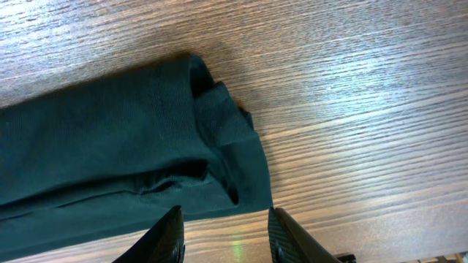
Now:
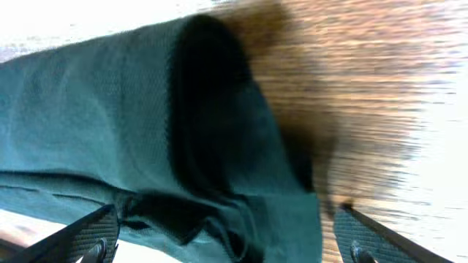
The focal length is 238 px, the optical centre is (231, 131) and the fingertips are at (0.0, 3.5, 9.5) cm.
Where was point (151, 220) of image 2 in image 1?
[175, 176]
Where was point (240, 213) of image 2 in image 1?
[220, 160]
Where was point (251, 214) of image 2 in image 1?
[226, 161]
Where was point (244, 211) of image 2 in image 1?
[222, 160]
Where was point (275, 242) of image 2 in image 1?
[242, 179]
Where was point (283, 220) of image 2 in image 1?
[244, 159]
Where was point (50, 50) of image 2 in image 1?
[67, 86]
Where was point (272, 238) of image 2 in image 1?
[240, 176]
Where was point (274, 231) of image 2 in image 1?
[241, 169]
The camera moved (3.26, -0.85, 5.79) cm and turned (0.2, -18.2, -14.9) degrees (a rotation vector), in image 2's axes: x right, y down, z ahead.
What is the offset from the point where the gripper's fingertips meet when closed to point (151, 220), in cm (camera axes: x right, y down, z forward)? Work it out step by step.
Same point in image 1: (175, 176)
Lens distortion: small
Corrected for the turn = (175, 176) rotated by (-0.2, 18.2, 14.9) degrees = (241, 170)
Shift in x = 241 - 151 = 90 px
Pixels from centre = 241 - 231 = 10 px
Depth = (focal length · move right - pixels from centre · move ahead) / shift = (238 · 3.26 - 10 · 5.79) / 90 = (775.88 - 57.9) / 90 = 717.98 / 90 = 8.0 cm
Right of the camera = (x - centre x) · depth / focal length = (151 - 231) · 8.0 / 238 = -2.7 cm
Down from the camera = (y - centre y) · depth / focal length = (220 - 131) · 8.0 / 238 = 3.0 cm
From the fingertips = (right, down, depth) - fingertips = (-2.7, 3.0, 8.0) - (0.0, 3.5, 9.5) = (-2.7, -0.5, -1.5) cm
Between the fingers? maybe
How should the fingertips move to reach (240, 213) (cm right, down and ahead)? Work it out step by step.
Same point in image 1: (220, 160)
Lens distortion: small
Corrected for the turn = (220, 160) rotated by (-0.2, 18.2, 14.9) degrees = (289, 168)
Shift in x = 289 - 240 = 49 px
Pixels from centre = 289 - 231 = 58 px
Depth = (focal length · move right - pixels from centre · move ahead) / shift = (238 · 3.26 - 58 · 5.79) / 49 = (775.88 - 335.82) / 49 = 440.06 / 49 = 9.0 cm
Right of the camera = (x - centre x) · depth / focal length = (240 - 231) · 9.0 / 238 = 0.3 cm
Down from the camera = (y - centre y) · depth / focal length = (213 - 131) · 9.0 / 238 = 3.1 cm
From the fingertips = (right, down, depth) - fingertips = (0.3, 3.1, 9.0) - (0.0, 3.5, 9.5) = (0.3, -0.4, -0.5) cm
Between the fingers? yes
